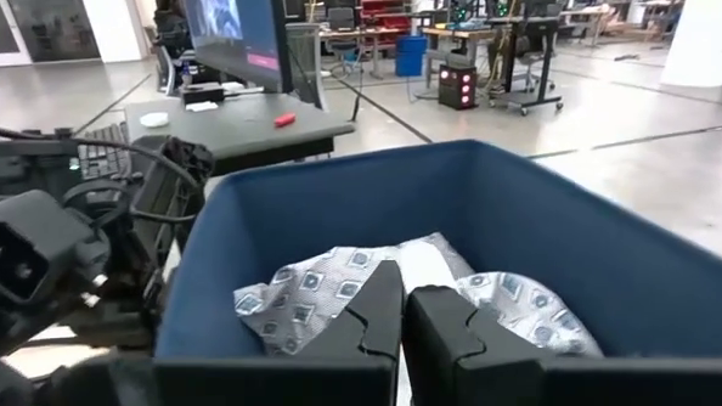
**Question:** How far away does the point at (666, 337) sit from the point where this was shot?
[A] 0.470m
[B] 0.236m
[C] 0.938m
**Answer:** B

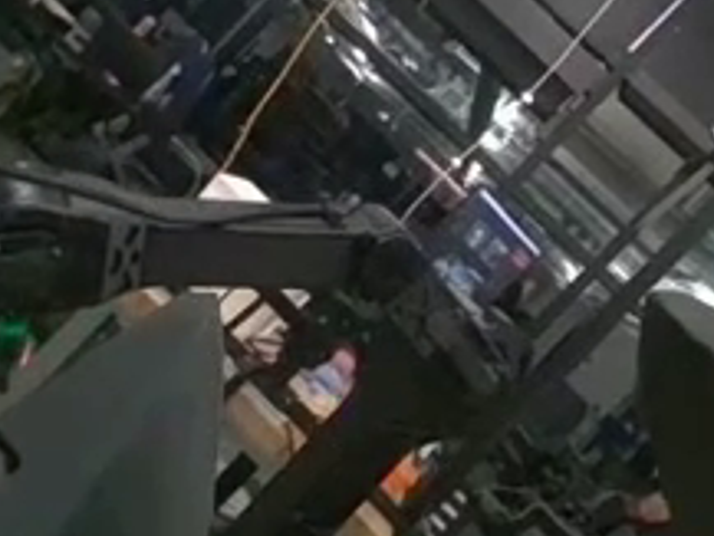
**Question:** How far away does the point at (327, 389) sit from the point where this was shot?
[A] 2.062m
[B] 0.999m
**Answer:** A

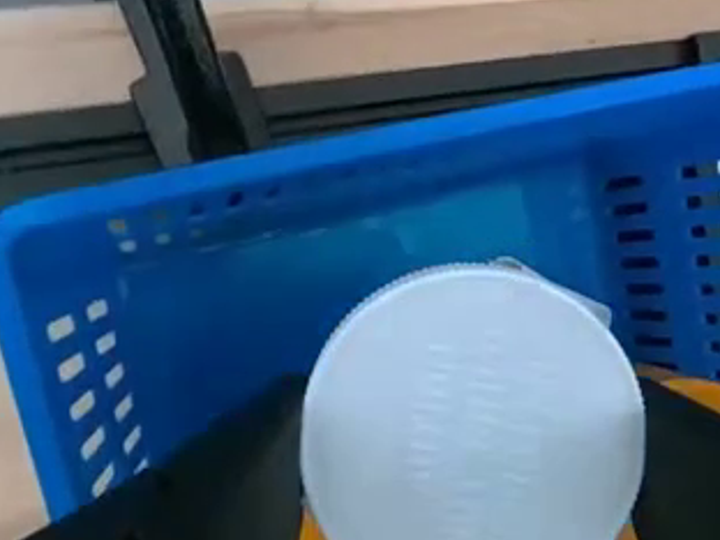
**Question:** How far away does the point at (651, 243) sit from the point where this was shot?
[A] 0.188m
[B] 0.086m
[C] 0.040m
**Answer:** A

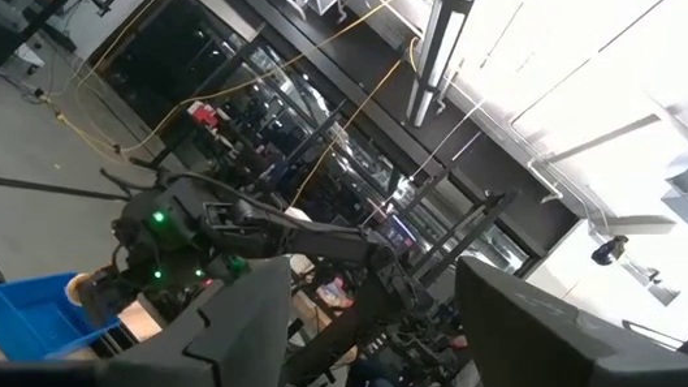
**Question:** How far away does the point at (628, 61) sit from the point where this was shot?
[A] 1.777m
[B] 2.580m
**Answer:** B

